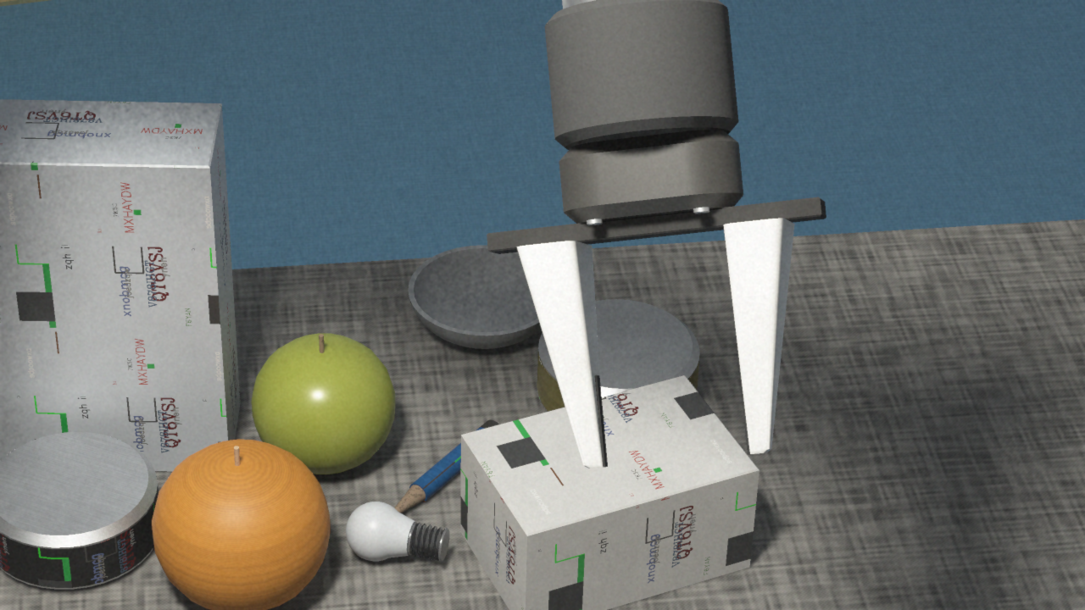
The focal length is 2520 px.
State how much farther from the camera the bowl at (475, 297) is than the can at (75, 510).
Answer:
Estimated 0.20 metres.
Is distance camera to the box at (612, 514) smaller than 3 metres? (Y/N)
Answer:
Y
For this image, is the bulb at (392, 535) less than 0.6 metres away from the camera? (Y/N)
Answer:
N
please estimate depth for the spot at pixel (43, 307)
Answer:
Depth: 1.22 metres.
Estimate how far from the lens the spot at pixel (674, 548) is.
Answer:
Around 1.21 metres.
